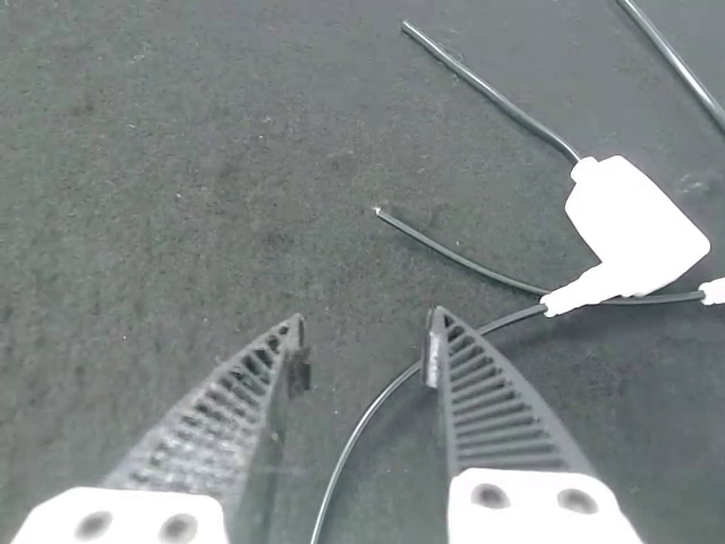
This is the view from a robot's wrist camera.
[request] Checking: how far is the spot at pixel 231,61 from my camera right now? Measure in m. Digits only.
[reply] 0.270
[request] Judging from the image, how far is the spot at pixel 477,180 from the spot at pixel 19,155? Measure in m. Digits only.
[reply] 0.216
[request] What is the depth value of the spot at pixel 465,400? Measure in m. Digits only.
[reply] 0.106
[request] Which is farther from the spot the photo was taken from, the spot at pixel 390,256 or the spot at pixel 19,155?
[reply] spot at pixel 19,155
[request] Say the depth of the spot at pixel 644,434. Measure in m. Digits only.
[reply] 0.173
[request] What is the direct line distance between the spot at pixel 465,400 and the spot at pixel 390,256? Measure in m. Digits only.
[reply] 0.109
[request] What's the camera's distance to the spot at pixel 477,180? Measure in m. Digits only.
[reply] 0.226
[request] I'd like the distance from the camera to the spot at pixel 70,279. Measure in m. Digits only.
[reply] 0.213
